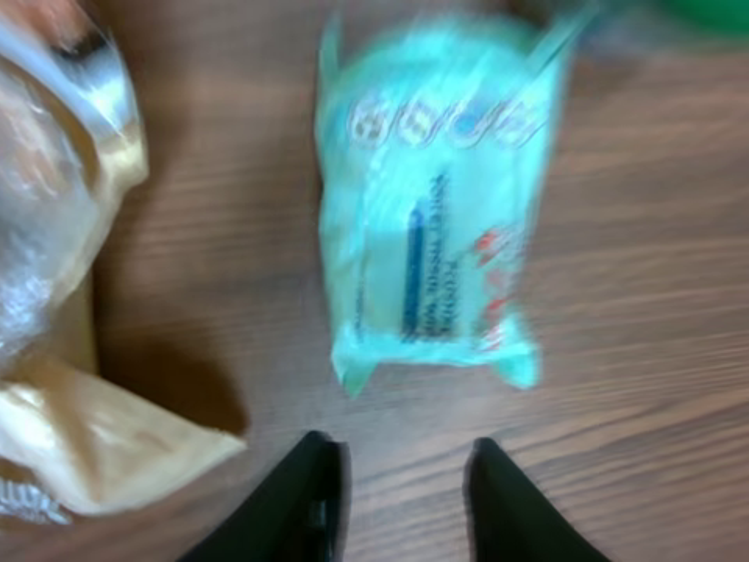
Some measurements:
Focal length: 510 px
**Question:** Does the teal packet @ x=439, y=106 lie on the left-hand or right-hand side of the gripper?
**Answer:** Hmm, right.

**Question:** how far ahead of the gripper tips is the teal packet along its axis
Roughly is fine.
**Answer:** Looks like 94 millimetres.

**Question:** Need the vertical delta between the gripper's pointing axis and the teal packet in end-effector coordinates. Roughly is fine.
**Answer:** Nudge it 52 millimetres up.

